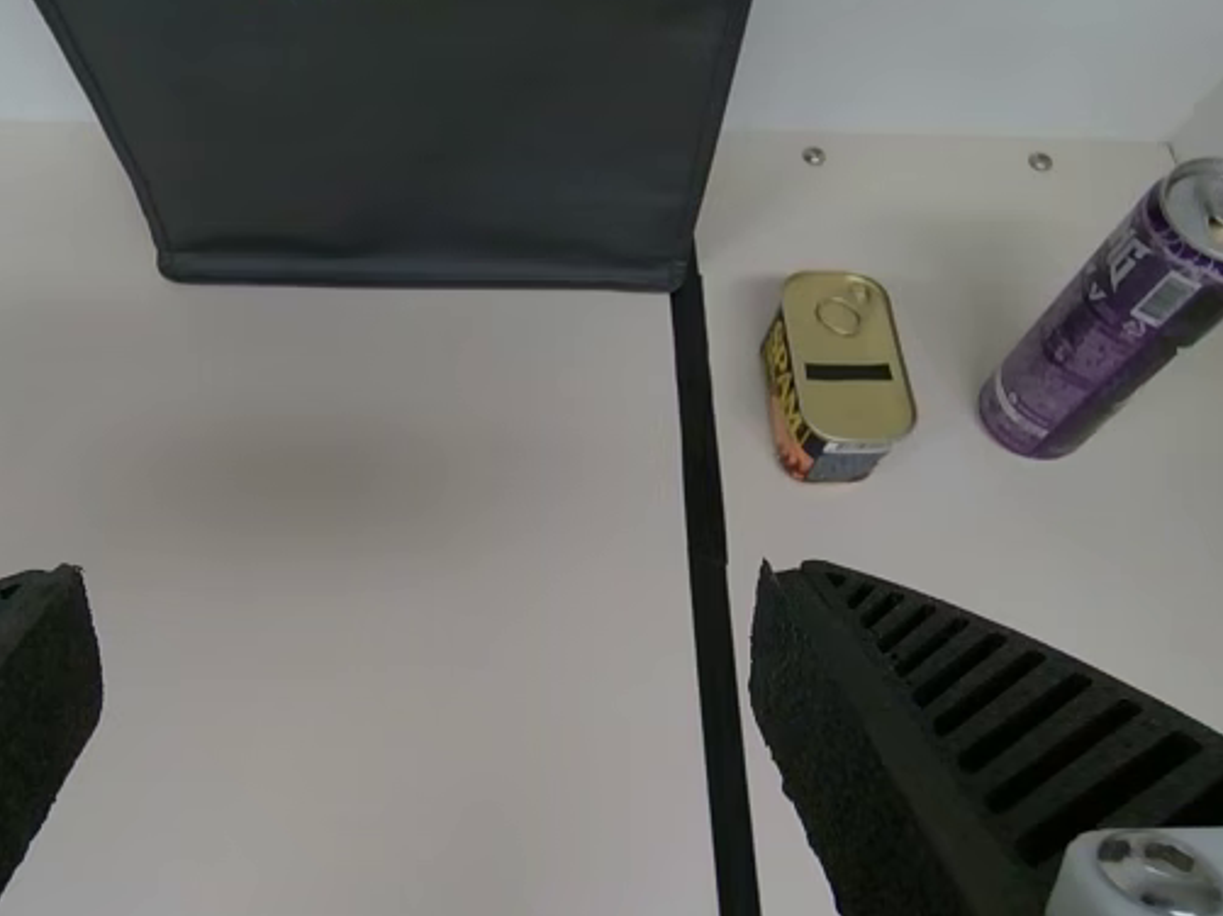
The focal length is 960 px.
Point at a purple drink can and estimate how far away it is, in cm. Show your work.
Position in the image: (1187, 257)
Opposite edges: (1089, 258), (1174, 356)
Size in pixels = √((1174 - 1089)² + (356 - 258)²) = 130 px
True size ≈ 5.4 cm
Depth = focal length × true size / size in pixels = 960 × 5.4 / 130 = 39.9 cm
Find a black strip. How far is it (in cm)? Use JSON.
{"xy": [695, 386], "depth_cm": 51.5}
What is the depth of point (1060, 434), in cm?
47.2
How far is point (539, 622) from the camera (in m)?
0.457
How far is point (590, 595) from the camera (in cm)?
46.3
